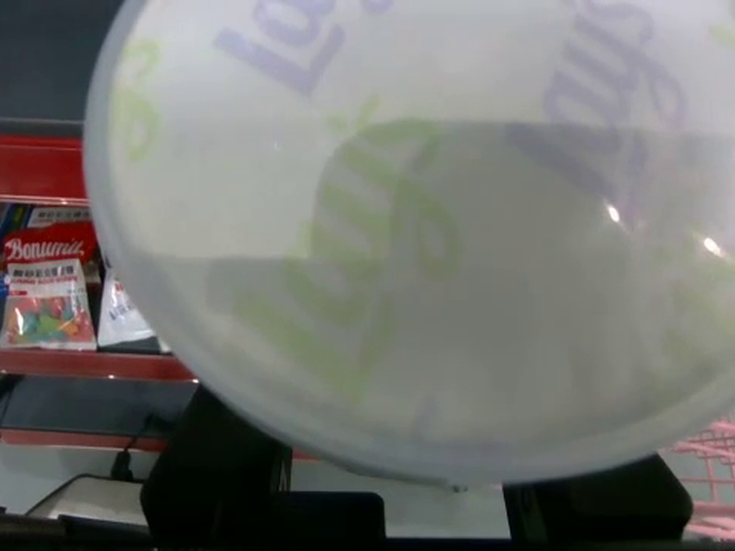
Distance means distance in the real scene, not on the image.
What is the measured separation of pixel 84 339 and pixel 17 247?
15.8 cm

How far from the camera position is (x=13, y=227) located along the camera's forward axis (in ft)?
2.199

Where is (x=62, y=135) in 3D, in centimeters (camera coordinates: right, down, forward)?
(-16.5, -7.5, 25.9)

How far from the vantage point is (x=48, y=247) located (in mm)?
642

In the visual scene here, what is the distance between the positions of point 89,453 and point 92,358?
19.86 inches

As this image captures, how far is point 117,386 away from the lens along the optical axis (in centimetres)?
101.1

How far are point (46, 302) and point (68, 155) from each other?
465 mm

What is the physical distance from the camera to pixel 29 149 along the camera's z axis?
0.259 m

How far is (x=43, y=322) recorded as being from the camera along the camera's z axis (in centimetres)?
63.1

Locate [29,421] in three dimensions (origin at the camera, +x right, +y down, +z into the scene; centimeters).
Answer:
(-68.9, 29.9, 97.6)

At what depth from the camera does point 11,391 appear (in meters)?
0.993

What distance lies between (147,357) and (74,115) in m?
0.446

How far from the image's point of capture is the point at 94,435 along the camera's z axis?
3.236ft

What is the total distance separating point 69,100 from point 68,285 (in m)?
0.442

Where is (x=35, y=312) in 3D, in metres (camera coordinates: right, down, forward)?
(-0.437, 0.050, 0.632)

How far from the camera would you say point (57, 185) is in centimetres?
27.1

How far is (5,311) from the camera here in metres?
0.637
